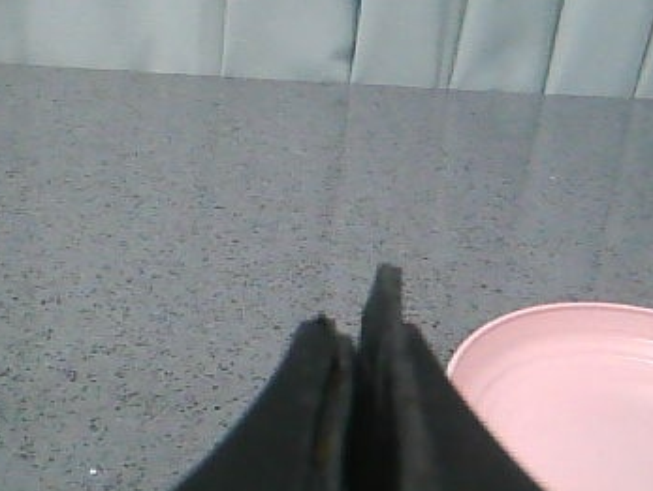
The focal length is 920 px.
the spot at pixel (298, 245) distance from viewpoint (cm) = 53.7
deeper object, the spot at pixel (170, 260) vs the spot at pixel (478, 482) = spot at pixel (170, 260)
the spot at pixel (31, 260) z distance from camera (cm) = 49.3
